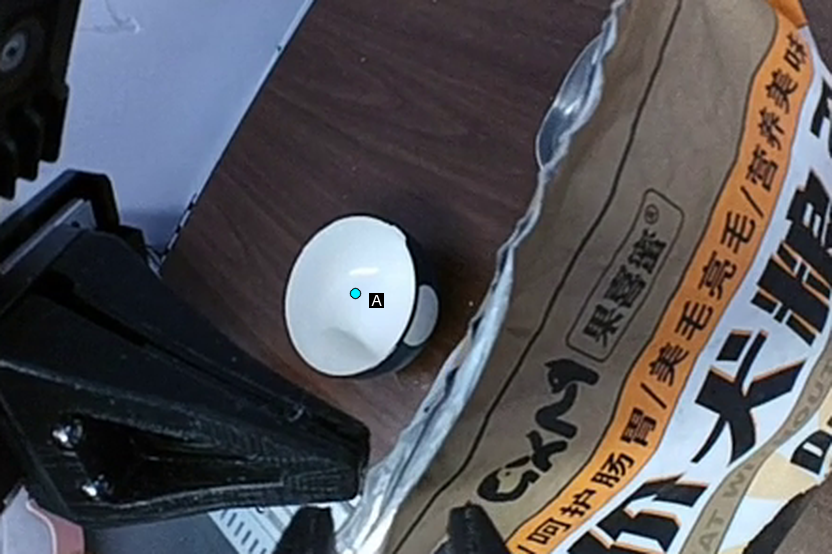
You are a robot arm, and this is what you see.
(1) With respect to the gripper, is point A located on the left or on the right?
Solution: left
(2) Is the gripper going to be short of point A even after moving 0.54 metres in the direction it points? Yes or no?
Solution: no
